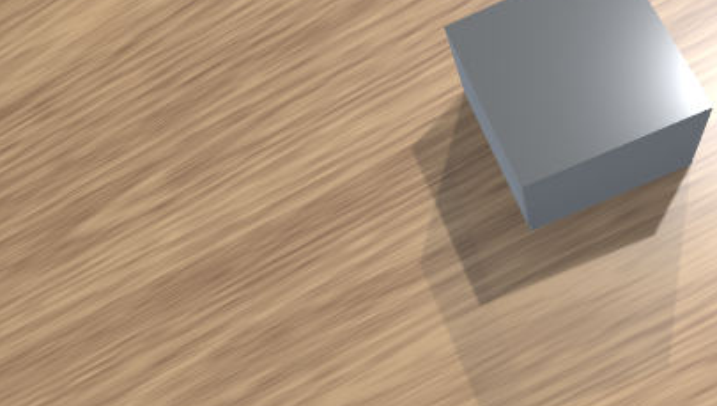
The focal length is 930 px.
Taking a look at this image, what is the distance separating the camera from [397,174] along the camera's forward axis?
0.851 ft

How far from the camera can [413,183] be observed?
0.845ft

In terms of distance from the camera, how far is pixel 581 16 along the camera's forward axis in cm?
21.4

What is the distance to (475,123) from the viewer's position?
25.8 centimetres

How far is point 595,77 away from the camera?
0.688 feet

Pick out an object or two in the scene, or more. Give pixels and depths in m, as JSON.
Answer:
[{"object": "cube", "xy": [579, 89], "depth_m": 0.210}]

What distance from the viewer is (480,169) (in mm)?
255

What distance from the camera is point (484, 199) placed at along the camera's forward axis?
252 mm
